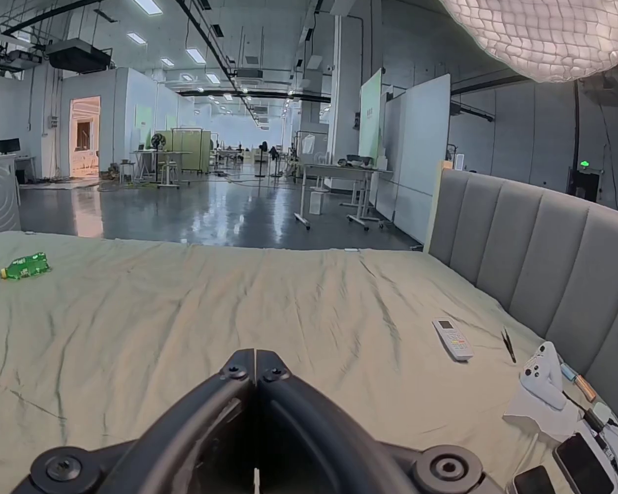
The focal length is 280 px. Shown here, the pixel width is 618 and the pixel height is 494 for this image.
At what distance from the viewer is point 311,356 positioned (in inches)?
19.22

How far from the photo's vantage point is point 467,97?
24.353 ft

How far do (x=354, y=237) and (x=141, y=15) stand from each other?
275.68 inches

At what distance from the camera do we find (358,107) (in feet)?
17.870

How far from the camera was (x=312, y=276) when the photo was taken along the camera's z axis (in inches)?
32.12

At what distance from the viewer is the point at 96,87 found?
4803 millimetres

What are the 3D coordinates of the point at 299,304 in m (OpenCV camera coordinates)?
(-0.021, 0.138, 0.659)

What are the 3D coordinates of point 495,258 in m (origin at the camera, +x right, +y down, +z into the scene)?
(0.570, 0.039, 0.743)

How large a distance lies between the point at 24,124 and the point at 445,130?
28.301 feet

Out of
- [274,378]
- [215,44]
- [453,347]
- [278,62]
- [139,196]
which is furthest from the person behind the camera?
[278,62]

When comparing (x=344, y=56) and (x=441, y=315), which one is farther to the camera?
(x=344, y=56)

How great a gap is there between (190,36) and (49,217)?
224.87 inches

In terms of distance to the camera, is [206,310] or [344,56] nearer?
[206,310]

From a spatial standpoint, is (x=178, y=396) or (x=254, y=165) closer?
(x=178, y=396)

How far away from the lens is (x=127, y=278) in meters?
0.642

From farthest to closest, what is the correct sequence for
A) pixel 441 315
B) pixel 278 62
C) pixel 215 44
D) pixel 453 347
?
1. pixel 278 62
2. pixel 215 44
3. pixel 441 315
4. pixel 453 347

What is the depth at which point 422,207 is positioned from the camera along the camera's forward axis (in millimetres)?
2871

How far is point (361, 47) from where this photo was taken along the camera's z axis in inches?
198.56

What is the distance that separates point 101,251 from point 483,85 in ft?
29.877

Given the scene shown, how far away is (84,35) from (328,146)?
264.21 inches

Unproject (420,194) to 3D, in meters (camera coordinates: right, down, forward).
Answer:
(1.238, -0.560, 2.923)

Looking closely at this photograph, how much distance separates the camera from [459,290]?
799mm

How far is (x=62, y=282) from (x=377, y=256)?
1.038m
